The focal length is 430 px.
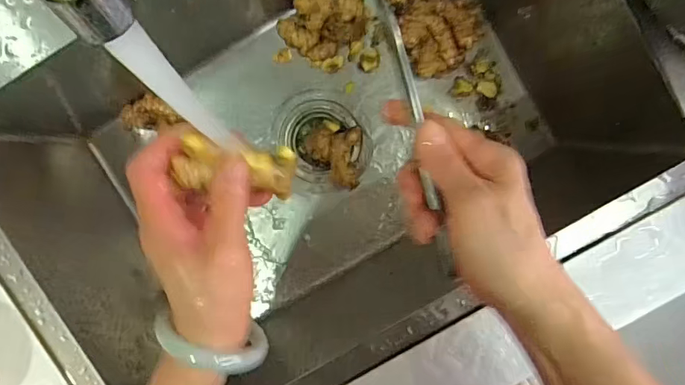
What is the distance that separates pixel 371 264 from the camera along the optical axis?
588 mm

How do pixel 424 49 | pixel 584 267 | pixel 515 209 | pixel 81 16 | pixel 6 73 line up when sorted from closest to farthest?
pixel 81 16 < pixel 515 209 < pixel 6 73 < pixel 584 267 < pixel 424 49

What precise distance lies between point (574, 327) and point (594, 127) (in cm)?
36.0

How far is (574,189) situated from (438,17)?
0.273 m

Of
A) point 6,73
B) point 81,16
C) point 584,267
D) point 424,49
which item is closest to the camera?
point 81,16

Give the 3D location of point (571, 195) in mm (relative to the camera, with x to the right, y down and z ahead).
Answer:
(289, 3, 560)

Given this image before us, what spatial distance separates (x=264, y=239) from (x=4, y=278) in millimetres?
289

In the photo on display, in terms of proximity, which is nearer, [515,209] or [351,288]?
[515,209]

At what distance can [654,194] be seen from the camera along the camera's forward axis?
15.10 inches

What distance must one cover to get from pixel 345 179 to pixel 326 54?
16.2cm

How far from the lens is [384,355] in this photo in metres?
0.387

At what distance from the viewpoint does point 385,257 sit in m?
0.583

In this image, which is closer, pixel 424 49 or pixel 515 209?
pixel 515 209

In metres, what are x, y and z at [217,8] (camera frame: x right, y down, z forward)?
(-0.158, -0.231, 0.540)

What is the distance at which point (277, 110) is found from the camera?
578mm

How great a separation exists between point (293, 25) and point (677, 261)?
0.466m

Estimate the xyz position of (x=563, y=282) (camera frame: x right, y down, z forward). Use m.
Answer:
(0.117, 0.047, 0.235)

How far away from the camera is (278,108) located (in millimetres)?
578

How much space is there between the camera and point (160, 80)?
1.803 ft

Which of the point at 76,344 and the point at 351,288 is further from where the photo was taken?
the point at 351,288

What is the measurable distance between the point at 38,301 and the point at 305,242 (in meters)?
0.308

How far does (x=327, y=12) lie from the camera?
52.5cm

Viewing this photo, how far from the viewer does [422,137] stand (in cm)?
25.8
